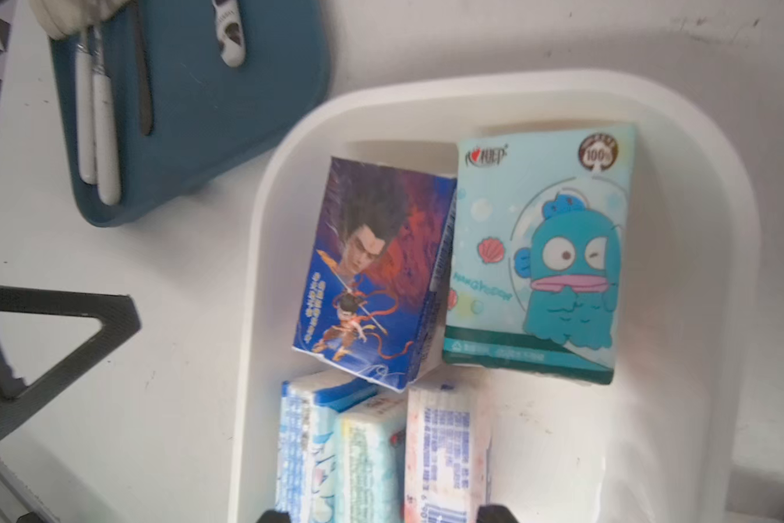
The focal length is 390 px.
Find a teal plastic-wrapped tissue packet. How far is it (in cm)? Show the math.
Location: (374, 424)
Edges: (338, 507), (403, 508)
Apparent size = √((403 - 338)² + (508 - 507)²) = 65 px
Actual size ≈ 2.5 cm
Distance = focal length × actual size / apparent size = 390 × 2.5 / 65 = 15.0 cm
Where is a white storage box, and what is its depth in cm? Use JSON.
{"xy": [611, 460], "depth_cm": 16.2}
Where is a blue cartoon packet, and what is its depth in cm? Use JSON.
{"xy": [541, 183], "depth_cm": 12.1}
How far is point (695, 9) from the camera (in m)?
0.149
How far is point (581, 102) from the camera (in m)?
0.117
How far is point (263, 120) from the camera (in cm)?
22.9
